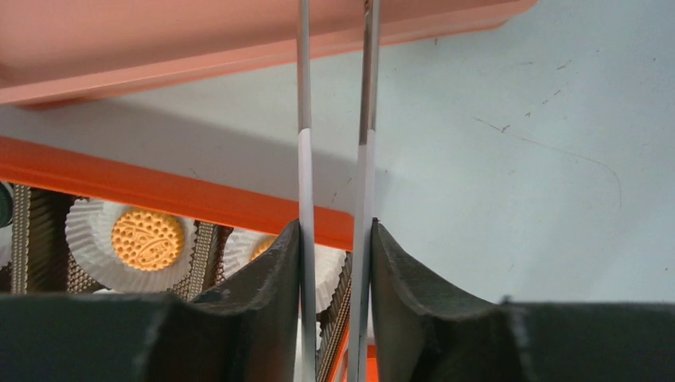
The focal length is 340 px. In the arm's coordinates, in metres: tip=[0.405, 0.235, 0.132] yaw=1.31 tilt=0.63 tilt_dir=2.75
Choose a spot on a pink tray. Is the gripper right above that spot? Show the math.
Pink tray: pixel (87, 49)
Where the gripper would land: (323, 173)
Offset right in the image ≈ -0.145 m
Offset up in the image ≈ 0.085 m
Image right, in the arm's axes = (cos(yaw), sin(yaw)) = (cos(1.31), sin(1.31)) = (0.258, 0.966)
Image up, in the arm's axes = (-sin(yaw), cos(yaw)) = (-0.966, 0.258)
Move = offset right * image right + offset up * image up = -0.145 * (0.258, 0.966) + 0.085 * (-0.966, 0.258) = (-0.120, -0.118) m
New position = tip + move = (0.405, 0.235) + (-0.120, -0.118) = (0.285, 0.117) m
Distance to move = sqrt((-0.120)^2 + (-0.118)^2) = 0.168 m
Lined up (within 0.02 m)? 0.168 >= 0.02, so no
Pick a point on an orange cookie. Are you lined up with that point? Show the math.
Orange cookie: pixel (148, 238)
Where the gripper would land: (323, 173)
Offset right in the image ≈ -0.125 m
Offset up in the image ≈ -0.041 m
Image right, in the arm's axes = (cos(yaw), sin(yaw)) = (cos(1.31), sin(1.31)) = (0.258, 0.966)
Image up, in the arm's axes = (-sin(yaw), cos(yaw)) = (-0.966, 0.258)
Move = offset right * image right + offset up * image up = -0.125 * (0.258, 0.966) + (-0.041) * (-0.966, 0.258) = (0.007, -0.131) m
New position = tip + move = (0.405, 0.235) + (0.007, -0.131) = (0.412, 0.104) m
Distance to move = sqrt(0.007^2 + (-0.131)^2) = 0.131 m
Lined up (within 0.02 m)? 0.131 >= 0.02, so no
